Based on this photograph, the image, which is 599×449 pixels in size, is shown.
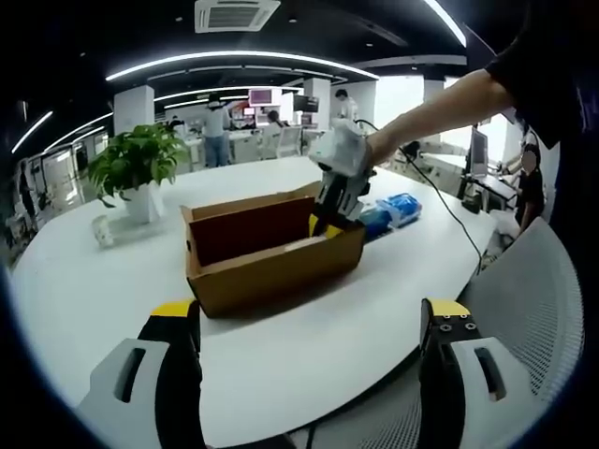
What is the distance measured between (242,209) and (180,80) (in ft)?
20.33

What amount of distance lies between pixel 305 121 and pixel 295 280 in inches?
163.54

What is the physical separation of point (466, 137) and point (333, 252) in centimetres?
494.9

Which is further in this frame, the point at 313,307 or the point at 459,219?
the point at 459,219

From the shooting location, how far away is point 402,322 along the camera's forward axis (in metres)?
0.25

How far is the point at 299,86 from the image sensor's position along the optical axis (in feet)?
19.56

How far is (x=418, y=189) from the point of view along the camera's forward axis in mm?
801

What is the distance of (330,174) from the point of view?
1.065ft

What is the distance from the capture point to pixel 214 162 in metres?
2.65

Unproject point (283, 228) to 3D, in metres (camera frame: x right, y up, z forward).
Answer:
(-0.054, -0.026, 0.425)

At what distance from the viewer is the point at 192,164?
291.5cm

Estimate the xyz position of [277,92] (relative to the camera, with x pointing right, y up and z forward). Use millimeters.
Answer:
(-569, 2295, 3114)

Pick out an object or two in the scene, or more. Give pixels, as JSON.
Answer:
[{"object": "white round table", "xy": [84, 290]}, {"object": "small cup", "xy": [103, 229]}, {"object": "potted plant", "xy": [138, 168]}]

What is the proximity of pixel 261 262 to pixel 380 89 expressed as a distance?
638.5 cm

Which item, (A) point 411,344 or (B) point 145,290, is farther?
(B) point 145,290

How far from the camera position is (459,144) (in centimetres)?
339.1

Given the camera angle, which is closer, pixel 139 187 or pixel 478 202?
pixel 139 187

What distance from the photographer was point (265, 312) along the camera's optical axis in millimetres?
271
